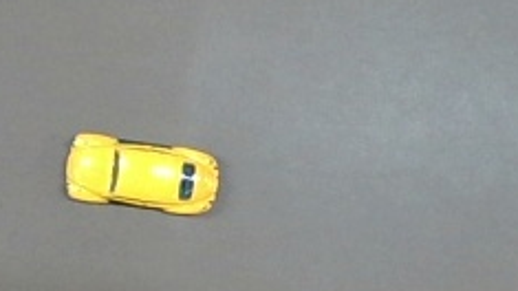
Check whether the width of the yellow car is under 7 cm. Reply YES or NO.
YES.

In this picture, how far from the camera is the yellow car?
Roughly 57.3 cm from the viewpoint.

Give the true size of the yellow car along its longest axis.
10.3 cm or so.

